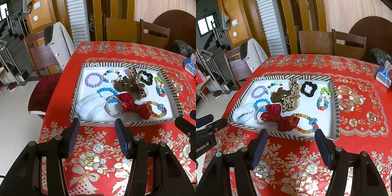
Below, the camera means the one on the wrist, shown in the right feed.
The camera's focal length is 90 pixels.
**In this photo, does the black scrunchie at (x=309, y=89) lie less than 14 cm from the point the shot was taken from?**
No.

**what is distance of the red bow at (x=280, y=118) to the camera**
About 24.4 cm.

**Report the depth value at the striped-rim white tray at (x=336, y=105).**
About 23.8 cm.

**distance from camera to point (x=230, y=121)?**
About 23.7 cm.

